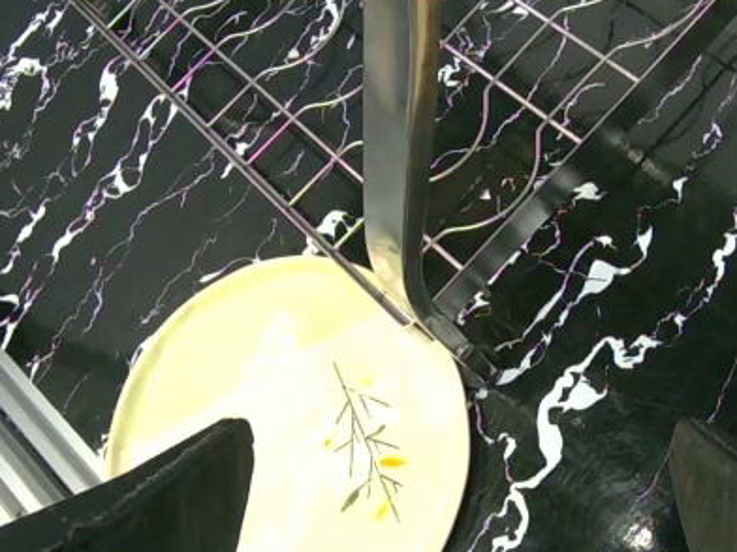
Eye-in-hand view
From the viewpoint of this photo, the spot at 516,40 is 43.2 cm away.
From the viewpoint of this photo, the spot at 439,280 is 40.0 cm away.
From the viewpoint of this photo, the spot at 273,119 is 48.0 cm away.
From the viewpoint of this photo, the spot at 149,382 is 43.8 cm away.
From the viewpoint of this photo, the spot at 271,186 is 45.9 cm away.
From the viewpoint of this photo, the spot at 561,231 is 38.2 cm away.
